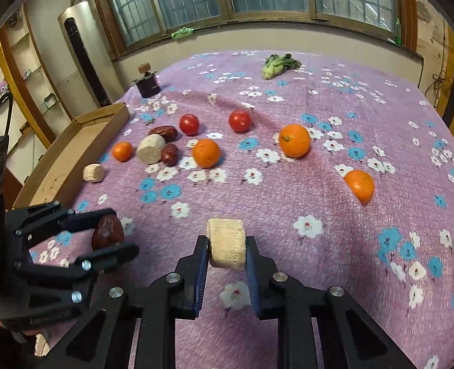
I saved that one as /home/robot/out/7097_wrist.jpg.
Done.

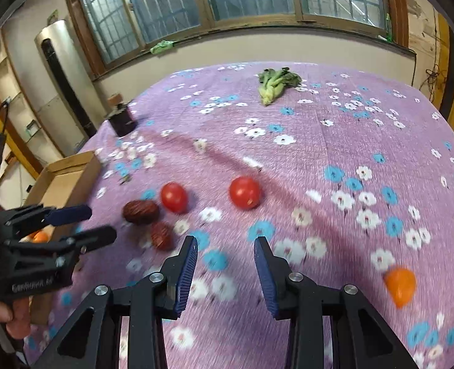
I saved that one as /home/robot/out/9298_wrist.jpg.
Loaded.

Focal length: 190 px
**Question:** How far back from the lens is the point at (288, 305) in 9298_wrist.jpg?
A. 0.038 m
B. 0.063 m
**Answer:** B

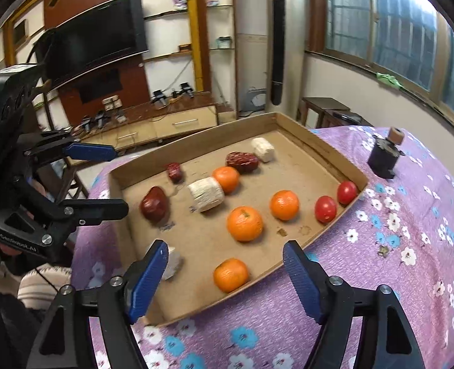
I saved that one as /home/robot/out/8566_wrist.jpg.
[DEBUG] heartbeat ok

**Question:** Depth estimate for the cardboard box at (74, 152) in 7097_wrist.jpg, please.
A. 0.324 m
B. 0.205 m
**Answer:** A

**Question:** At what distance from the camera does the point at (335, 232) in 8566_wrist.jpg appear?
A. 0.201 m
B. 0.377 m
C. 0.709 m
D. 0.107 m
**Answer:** A

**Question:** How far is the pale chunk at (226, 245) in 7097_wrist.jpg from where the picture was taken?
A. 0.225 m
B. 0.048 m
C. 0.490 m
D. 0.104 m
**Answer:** D

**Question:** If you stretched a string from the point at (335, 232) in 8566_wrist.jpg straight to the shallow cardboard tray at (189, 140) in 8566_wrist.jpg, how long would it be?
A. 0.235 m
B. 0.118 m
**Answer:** A

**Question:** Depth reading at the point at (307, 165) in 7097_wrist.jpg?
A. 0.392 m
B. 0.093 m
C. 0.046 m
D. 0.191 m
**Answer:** D

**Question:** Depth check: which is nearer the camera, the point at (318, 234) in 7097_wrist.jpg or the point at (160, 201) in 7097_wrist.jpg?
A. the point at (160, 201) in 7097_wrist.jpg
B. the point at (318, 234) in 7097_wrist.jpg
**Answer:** B

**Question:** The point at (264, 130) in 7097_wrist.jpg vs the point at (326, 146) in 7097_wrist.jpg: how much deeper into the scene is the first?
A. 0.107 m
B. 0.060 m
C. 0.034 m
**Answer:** C

